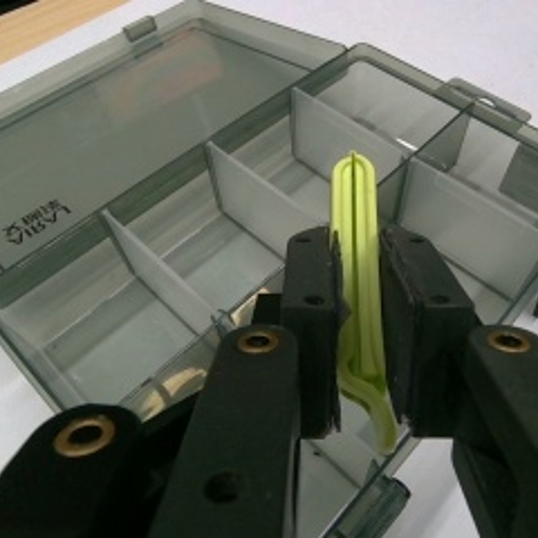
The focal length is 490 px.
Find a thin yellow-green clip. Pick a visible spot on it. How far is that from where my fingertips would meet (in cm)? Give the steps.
Where the fingertips would meet: at (364, 301), depth ~ 11.4 cm
Thin yellow-green clip: at (353, 223), depth ~ 9.9 cm
Ahead = object depth - fingertip depth = 9.9 - 11.4 = -1.5 cm
Right of the fingertips ~ -0.3 cm
Down from the fingertips ~ -1.7 cm
Distance = sqrt(ahead**2 + right**2 + down**2) = sqrt((-1.5)**2 + (-0.3)**2 + (-1.7)**2) = 2.3 cm
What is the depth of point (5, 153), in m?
0.24
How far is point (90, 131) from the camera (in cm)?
25.2
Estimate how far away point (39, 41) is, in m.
0.32
